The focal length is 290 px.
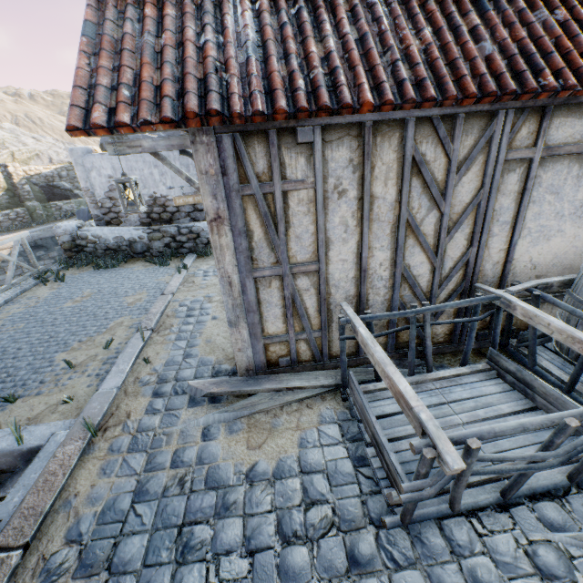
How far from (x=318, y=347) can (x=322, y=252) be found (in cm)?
128

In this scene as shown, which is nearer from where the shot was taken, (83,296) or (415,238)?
(415,238)

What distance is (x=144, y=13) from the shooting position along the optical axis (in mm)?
2828

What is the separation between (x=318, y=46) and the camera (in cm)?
277

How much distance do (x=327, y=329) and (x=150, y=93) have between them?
2952 millimetres

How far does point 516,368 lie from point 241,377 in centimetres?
313

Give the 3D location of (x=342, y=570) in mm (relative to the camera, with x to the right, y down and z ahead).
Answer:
(361, 1957, 2043)

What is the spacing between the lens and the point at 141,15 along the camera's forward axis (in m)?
2.88

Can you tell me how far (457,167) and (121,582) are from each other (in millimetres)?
4519

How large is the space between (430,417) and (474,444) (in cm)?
25

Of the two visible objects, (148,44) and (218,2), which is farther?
(218,2)

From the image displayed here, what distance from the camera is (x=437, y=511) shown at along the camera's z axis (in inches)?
86.8

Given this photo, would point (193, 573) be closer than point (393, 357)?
Yes

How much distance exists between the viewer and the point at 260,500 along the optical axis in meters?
2.50

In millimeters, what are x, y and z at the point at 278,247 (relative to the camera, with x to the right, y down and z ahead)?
(-140, -469, 3092)

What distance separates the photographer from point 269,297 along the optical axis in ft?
11.0

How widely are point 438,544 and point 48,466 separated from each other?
356 centimetres

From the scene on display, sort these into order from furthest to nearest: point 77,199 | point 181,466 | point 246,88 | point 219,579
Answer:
point 77,199 > point 181,466 > point 246,88 > point 219,579

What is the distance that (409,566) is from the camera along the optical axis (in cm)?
204

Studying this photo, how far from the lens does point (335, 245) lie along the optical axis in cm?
319

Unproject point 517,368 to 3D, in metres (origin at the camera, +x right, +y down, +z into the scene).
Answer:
(2.42, 0.82, 3.12)

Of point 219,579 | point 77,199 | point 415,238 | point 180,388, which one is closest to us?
point 219,579

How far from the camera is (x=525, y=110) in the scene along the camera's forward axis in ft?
9.22
